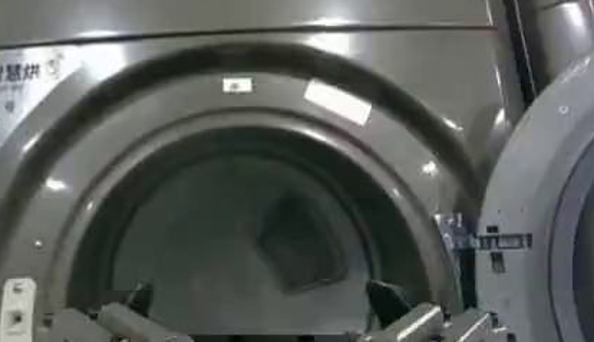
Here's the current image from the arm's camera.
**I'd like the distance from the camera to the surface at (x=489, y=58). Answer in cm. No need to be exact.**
Around 23 cm

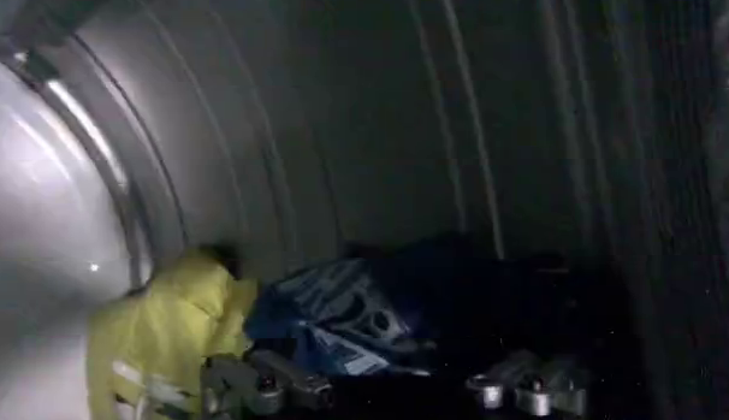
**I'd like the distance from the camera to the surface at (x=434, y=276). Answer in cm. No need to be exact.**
Around 19 cm

